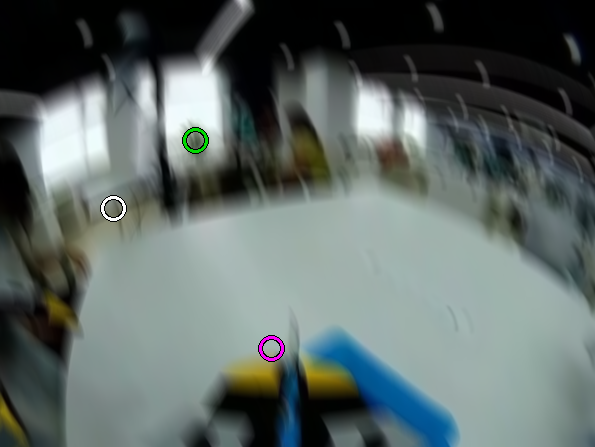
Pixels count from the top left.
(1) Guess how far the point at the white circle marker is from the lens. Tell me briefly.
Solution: Roughly 10.2 feet.
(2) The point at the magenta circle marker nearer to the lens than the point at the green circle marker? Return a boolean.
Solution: true
